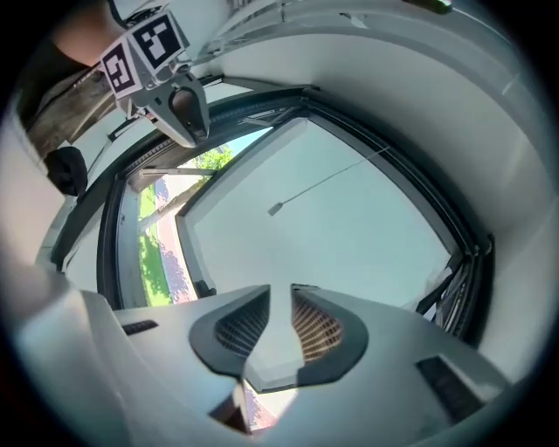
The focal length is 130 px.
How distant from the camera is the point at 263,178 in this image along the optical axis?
0.486 m

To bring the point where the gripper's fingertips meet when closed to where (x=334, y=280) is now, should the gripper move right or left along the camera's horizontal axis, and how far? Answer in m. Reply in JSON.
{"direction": "right", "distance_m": 0.154}

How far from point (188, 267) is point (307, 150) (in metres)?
0.648

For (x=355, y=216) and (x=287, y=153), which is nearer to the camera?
(x=355, y=216)

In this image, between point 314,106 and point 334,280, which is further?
point 314,106

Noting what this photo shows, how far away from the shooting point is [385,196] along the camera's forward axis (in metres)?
0.339

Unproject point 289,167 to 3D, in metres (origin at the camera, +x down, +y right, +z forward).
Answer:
(-0.197, 0.035, 0.465)

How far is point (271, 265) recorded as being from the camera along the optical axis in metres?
0.391

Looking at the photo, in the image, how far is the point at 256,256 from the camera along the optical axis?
16.30 inches

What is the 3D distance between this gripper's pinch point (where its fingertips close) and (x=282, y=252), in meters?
0.289

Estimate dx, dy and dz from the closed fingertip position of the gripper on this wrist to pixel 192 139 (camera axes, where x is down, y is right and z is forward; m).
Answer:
(-0.184, -0.133, 0.062)

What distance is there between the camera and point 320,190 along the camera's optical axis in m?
0.406

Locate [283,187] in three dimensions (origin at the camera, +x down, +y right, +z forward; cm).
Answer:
(-11.6, 1.2, 44.9)

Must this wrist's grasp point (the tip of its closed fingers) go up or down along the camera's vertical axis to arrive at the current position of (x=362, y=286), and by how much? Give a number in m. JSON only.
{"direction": "down", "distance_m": 0.124}

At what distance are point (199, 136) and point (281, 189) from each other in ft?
0.985

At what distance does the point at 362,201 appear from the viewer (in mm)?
359

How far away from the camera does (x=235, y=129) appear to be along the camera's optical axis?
0.430 m

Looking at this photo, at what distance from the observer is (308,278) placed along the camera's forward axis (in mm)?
347

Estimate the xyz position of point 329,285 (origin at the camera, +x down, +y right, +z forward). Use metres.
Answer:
(0.176, 0.135, 0.327)

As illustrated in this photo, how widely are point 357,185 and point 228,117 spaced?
486 mm

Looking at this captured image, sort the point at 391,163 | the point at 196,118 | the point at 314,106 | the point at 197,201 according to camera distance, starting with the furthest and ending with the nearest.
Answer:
the point at 197,201, the point at 314,106, the point at 391,163, the point at 196,118

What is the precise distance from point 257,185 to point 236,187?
0.319 feet

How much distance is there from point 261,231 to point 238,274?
16.5cm

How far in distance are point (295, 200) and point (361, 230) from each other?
0.719 ft

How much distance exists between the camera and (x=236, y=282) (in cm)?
41.1

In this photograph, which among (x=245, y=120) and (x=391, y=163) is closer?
(x=391, y=163)

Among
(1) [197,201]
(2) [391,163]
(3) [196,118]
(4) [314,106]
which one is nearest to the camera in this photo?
(3) [196,118]
